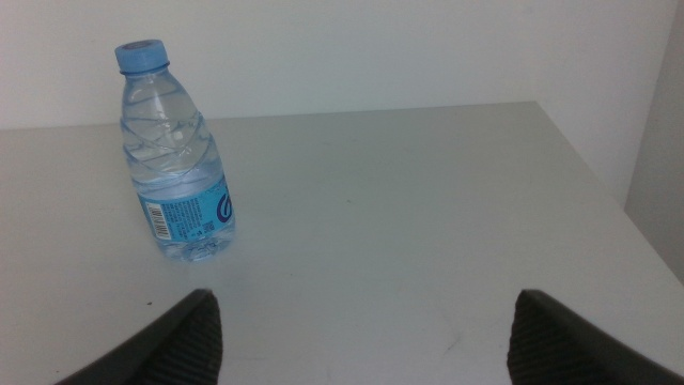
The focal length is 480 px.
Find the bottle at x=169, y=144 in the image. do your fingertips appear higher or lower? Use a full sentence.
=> In the image, the fingertips appear lower than the bottle at x=169, y=144.
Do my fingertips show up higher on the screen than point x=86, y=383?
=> Yes.
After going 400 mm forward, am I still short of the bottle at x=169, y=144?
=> no
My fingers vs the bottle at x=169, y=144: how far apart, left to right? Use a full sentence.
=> The side offset from the fingertips to the bottle at x=169, y=144 works out to 126 mm left.
